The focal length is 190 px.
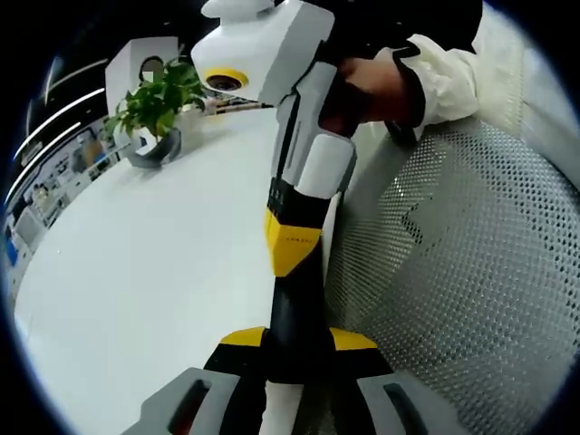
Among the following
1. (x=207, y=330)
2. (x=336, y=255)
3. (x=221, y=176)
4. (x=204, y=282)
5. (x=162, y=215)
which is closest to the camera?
(x=207, y=330)

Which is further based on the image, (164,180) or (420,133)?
(164,180)

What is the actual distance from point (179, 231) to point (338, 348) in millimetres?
219

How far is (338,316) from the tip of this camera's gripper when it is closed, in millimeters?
40

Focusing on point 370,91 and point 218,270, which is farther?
point 218,270

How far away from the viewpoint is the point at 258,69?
79 mm

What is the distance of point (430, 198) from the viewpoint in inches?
5.01

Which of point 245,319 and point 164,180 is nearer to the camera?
point 245,319

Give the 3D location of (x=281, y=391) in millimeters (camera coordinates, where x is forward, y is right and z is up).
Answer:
(90, -12, -101)

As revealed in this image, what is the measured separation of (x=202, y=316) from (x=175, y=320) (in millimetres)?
28

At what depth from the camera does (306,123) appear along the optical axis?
80 millimetres

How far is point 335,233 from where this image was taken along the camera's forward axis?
0.208 meters

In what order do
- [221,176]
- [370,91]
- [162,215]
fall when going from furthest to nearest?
[221,176]
[162,215]
[370,91]

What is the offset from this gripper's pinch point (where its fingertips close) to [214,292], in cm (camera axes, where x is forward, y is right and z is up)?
(2.5, -7.1, -0.2)

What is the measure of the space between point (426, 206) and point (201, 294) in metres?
0.204

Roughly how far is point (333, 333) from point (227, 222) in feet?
0.579

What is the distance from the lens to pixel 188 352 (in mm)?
107

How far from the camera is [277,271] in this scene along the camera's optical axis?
0.399 feet

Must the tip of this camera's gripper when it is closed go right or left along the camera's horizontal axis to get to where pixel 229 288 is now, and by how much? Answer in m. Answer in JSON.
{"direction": "left", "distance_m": 0.058}

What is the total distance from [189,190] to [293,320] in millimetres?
281

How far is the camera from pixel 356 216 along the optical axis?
19.7 cm

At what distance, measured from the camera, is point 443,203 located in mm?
115

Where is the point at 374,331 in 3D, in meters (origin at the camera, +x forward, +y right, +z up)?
(0.122, 0.056, -0.075)

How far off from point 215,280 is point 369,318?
13.5cm

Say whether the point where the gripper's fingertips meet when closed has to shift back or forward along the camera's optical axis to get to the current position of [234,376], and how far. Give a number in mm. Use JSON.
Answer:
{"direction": "back", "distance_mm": 69}

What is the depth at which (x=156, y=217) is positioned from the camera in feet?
0.755

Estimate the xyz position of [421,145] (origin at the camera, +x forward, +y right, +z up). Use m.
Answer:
(0.141, 0.116, 0.082)
